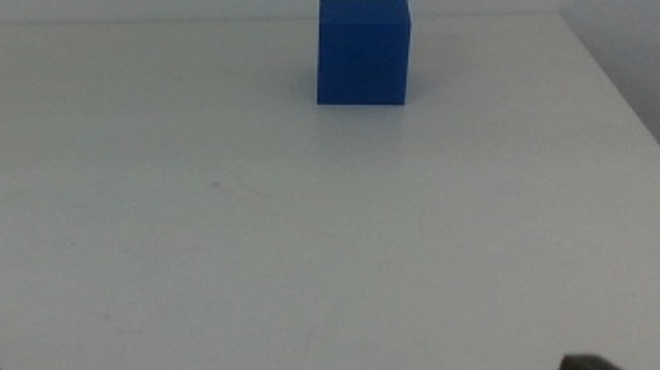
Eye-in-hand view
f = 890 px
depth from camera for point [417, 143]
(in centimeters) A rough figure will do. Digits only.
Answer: 49
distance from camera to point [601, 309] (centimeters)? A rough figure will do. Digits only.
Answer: 37
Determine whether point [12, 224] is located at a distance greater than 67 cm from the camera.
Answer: no
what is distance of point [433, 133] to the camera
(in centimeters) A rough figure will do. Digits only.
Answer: 50
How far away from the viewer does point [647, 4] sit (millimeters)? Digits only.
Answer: 660
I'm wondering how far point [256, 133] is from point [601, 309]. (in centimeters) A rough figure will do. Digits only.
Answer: 21
